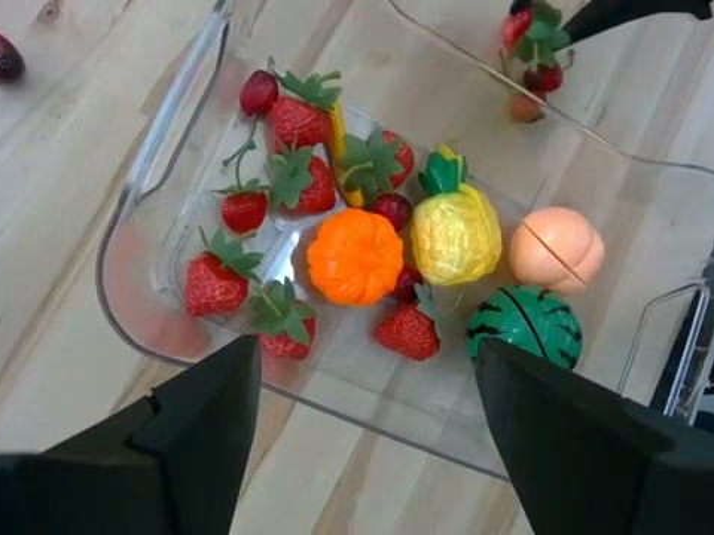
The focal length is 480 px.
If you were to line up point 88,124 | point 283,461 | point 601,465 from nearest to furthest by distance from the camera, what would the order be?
1. point 601,465
2. point 88,124
3. point 283,461

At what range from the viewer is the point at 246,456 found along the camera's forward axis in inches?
3.63

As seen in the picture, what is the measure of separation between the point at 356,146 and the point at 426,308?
9.5 centimetres

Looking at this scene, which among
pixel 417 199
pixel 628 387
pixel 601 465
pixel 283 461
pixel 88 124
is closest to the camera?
pixel 601 465

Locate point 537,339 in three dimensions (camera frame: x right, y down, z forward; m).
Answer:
(0.092, 0.037, 0.252)

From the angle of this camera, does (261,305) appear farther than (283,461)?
No

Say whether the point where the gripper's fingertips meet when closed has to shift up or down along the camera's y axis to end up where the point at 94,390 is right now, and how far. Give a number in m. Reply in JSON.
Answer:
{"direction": "down", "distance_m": 0.043}

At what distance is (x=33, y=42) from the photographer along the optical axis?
234mm

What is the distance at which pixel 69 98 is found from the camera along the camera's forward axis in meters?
0.239

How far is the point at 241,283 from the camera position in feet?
0.780

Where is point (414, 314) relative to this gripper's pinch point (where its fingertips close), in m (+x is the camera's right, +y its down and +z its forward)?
(0.027, 0.005, 0.152)

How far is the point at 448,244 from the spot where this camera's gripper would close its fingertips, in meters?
0.156

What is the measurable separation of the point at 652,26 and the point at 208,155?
334 millimetres

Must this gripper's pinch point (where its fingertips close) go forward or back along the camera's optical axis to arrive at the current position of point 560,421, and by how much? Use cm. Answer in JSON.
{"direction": "back", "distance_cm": 3.3}

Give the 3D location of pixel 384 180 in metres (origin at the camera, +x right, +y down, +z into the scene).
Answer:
(0.014, -0.047, 0.261)

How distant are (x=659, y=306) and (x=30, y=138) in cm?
41.5

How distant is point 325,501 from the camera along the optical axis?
0.277 m

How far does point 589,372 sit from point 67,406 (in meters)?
0.324

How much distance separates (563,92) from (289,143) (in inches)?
8.00

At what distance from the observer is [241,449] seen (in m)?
0.087

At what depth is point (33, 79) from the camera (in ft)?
0.766

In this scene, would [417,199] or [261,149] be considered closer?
[261,149]

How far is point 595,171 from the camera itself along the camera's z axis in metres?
0.344

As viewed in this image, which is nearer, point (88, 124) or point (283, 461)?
point (88, 124)

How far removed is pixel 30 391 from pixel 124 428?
0.715ft

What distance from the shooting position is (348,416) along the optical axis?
0.928ft

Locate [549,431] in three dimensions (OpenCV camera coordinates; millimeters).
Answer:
(31, 27, 80)
